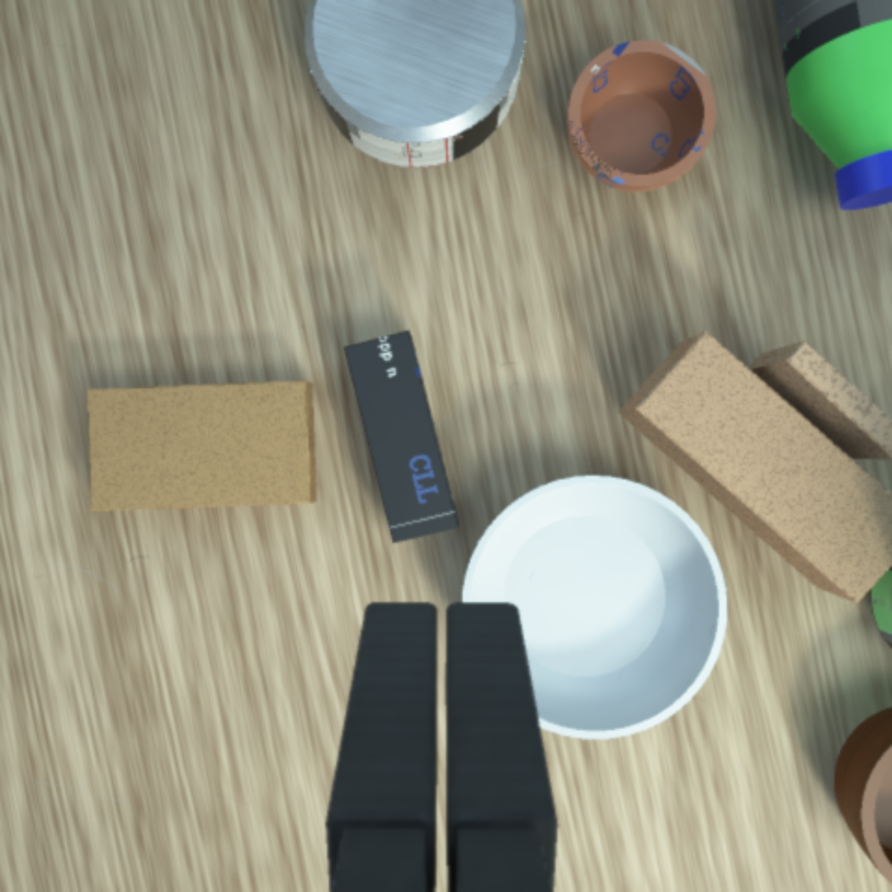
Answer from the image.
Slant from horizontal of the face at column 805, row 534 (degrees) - 0 deg
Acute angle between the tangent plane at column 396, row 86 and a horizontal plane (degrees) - 0 deg
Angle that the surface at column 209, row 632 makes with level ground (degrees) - 0 deg
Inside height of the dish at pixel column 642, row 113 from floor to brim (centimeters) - 2.0 cm
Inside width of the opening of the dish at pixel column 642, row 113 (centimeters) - 4.8 cm
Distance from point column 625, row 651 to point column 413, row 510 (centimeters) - 10.6 cm
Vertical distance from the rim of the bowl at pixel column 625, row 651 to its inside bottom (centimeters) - 2.2 cm
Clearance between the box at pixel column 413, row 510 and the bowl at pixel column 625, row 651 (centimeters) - 1.0 cm
